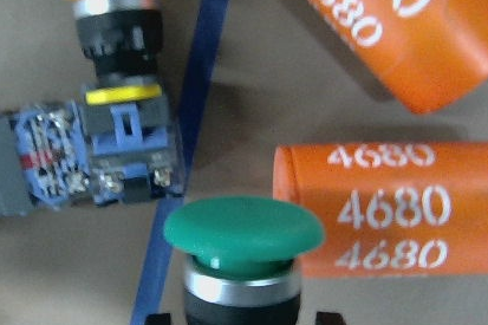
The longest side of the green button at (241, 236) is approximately 3.7 centimeters.
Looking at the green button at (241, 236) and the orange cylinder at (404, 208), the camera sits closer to the green button.
